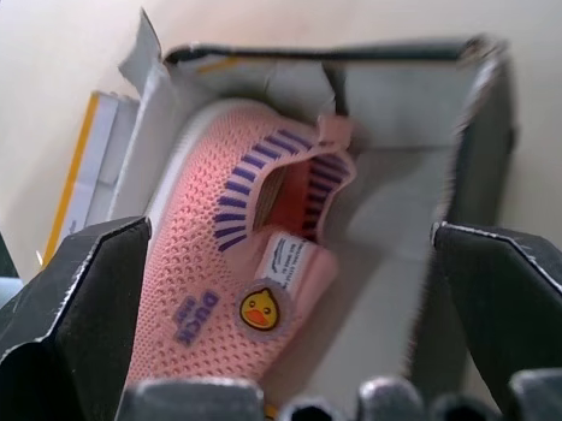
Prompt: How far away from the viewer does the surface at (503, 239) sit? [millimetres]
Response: Roughly 79 millimetres.

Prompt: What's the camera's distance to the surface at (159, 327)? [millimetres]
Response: Roughly 158 millimetres.

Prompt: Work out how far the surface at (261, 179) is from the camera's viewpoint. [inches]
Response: Roughly 6.4 inches.

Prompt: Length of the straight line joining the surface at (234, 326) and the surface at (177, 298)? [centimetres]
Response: Roughly 2.1 centimetres.

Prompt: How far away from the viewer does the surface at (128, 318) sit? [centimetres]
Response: Roughly 8.3 centimetres.

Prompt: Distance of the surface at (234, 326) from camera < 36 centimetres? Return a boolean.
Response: True

